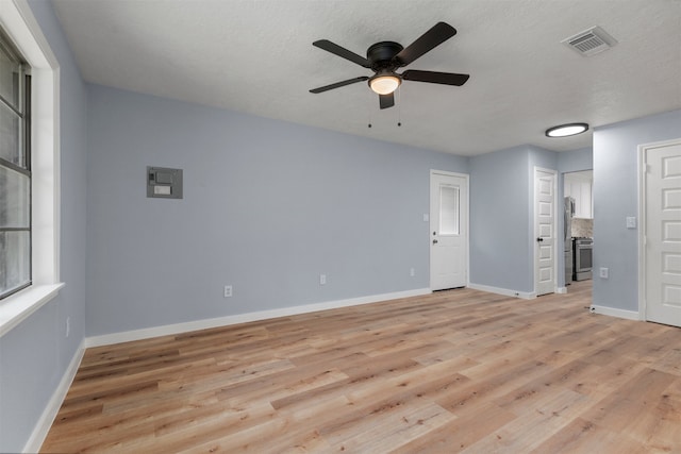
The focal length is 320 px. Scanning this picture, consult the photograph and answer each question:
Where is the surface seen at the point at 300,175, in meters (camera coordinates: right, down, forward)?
(-0.53, -0.68, 4.21)

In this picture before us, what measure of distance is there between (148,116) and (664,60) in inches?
184

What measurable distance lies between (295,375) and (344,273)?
7.27 feet

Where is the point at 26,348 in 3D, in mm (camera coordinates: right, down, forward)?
(-1505, 581, 1518)

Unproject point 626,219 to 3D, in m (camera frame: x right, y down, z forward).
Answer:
(3.64, -0.10, 4.04)

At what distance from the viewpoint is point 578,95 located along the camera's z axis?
326 cm

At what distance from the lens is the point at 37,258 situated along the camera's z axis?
1.91m

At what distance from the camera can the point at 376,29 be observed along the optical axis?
7.19ft

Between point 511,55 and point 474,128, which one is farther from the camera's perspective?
point 474,128

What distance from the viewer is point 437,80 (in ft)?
7.70

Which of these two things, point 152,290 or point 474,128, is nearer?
point 152,290

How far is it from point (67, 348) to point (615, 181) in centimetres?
605

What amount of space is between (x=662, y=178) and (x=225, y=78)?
198 inches

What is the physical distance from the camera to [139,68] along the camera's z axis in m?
2.76

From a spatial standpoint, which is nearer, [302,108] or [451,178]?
[302,108]

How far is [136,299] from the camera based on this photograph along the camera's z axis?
319 centimetres

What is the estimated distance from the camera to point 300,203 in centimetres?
420

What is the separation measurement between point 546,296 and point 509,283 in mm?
634

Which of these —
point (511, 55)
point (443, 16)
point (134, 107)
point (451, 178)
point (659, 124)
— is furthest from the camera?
point (451, 178)

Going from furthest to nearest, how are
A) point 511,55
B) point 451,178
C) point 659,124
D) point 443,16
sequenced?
point 451,178 > point 659,124 > point 511,55 > point 443,16

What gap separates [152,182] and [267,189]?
4.06 ft

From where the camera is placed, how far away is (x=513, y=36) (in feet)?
7.46

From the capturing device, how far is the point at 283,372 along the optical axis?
249 centimetres
